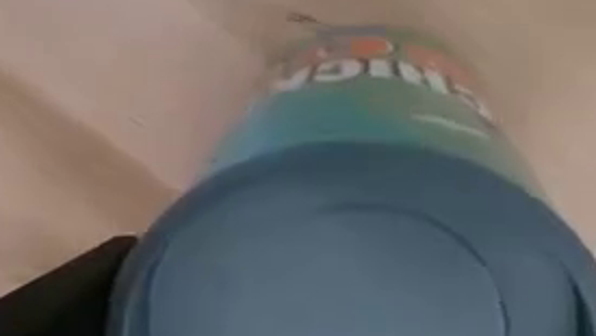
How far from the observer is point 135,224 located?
0.586ft

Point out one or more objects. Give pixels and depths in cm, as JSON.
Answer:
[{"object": "teal can", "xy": [376, 319], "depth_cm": 9.2}]

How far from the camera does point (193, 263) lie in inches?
3.56

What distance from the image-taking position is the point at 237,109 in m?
0.165

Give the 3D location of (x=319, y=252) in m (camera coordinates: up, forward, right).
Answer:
(-0.011, 0.089, 0.003)

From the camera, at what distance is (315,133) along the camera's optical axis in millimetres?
86

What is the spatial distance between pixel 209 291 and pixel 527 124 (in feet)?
0.316

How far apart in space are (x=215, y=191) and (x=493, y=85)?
9.3 cm

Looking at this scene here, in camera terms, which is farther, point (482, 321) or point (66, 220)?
point (66, 220)

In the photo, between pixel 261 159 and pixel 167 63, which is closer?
pixel 261 159

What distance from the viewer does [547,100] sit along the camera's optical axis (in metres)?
0.157

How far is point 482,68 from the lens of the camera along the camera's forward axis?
156 mm

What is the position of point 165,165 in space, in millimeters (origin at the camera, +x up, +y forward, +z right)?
(1, 172, -32)

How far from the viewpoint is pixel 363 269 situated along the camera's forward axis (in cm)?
9.0

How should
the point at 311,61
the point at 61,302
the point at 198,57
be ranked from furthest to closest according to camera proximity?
the point at 198,57, the point at 311,61, the point at 61,302

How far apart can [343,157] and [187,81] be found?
9.0 centimetres

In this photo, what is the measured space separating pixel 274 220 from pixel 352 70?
40 millimetres

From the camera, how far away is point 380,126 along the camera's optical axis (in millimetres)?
86
